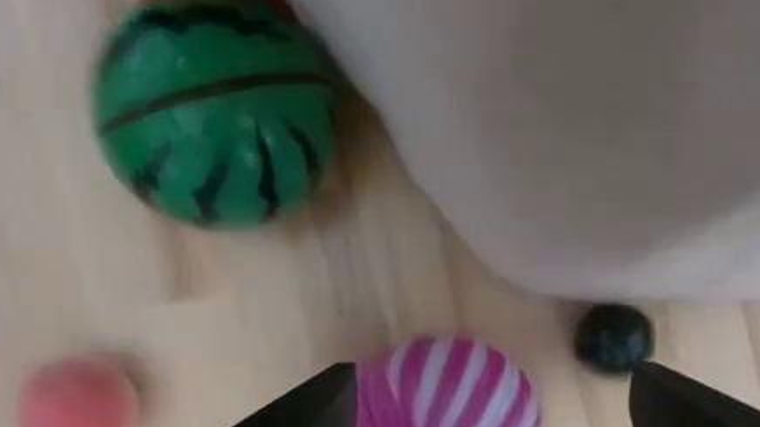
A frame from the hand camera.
Question: So if the magenta-and-white striped ball seen at [448, 426] were to go to where the tiny dark ball seen at [614, 338] is, what's that move in the camera's left/right, up/down and forward/back? No need to be exact.
Answer: 5 centimetres right / 2 centimetres up / 3 centimetres forward

Question: Looking at this image, is the tiny dark ball seen at [614, 338] too wide for a gripper whose fingers open to 3.9 centimetres? (Y/N)
Answer: N

